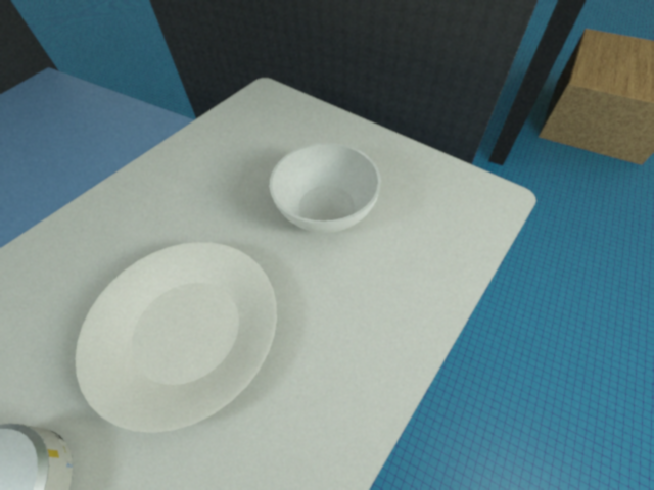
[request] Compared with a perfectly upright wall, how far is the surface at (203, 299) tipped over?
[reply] Approx. 90°.
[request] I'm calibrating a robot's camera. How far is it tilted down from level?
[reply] Approx. 55°.
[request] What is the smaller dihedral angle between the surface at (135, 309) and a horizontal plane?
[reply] Approx. 25°.
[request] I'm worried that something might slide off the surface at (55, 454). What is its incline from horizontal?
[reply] Approx. 90°.
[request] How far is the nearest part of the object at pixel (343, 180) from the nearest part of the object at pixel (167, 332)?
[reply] Approx. 5.3 centimeters.
